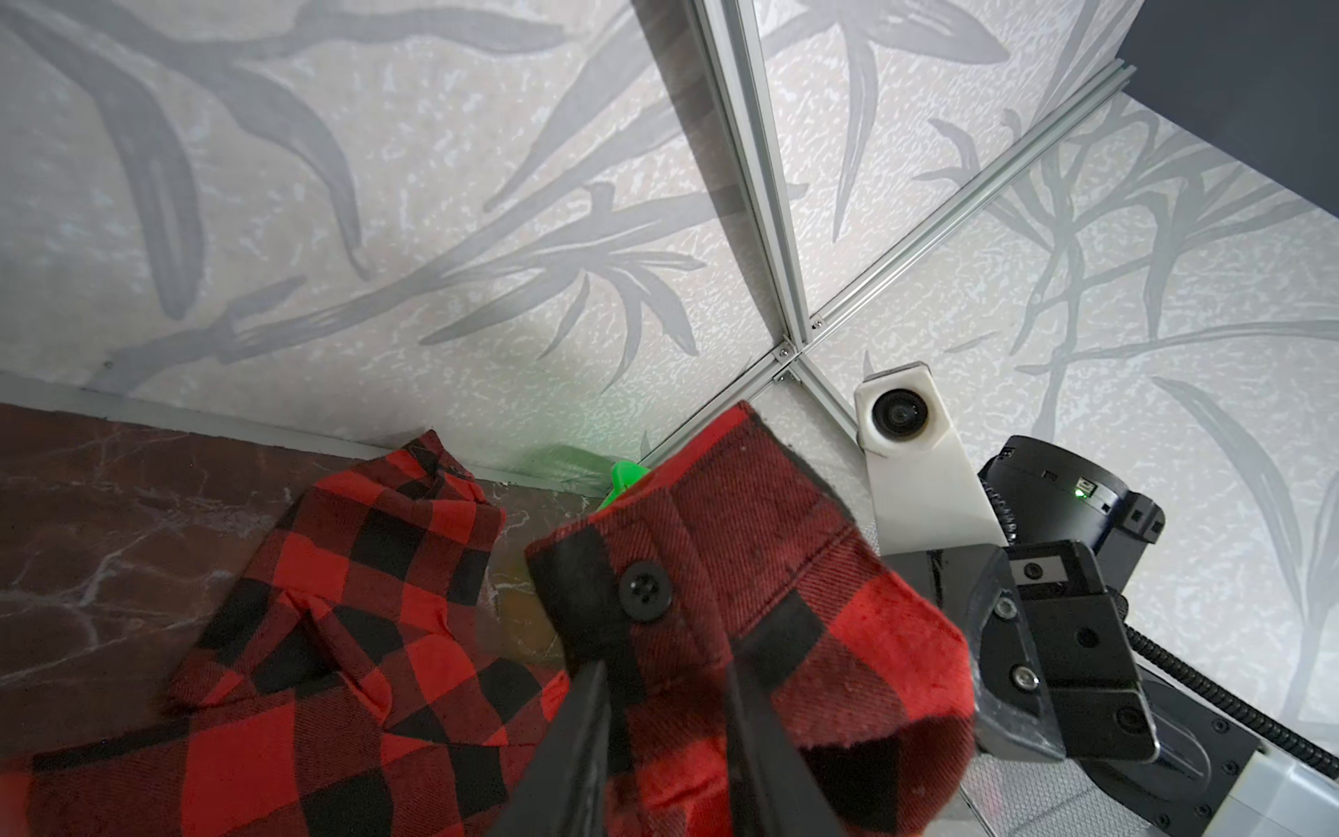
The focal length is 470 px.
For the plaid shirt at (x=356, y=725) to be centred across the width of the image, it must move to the right.
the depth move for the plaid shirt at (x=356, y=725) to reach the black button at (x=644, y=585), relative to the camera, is closer
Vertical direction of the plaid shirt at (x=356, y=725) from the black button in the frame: down
